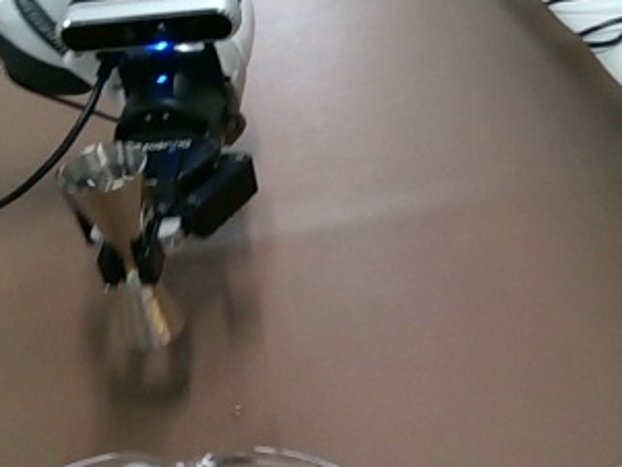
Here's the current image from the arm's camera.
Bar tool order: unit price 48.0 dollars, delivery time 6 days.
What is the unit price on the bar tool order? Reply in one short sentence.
The unit price is 48.0 dollars.
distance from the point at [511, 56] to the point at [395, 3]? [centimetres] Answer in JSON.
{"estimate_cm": 21.2}
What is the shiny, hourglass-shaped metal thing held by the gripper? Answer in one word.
Jigger
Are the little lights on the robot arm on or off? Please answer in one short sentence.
The little lights on the robot arm are on.
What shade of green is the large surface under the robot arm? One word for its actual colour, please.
Brown
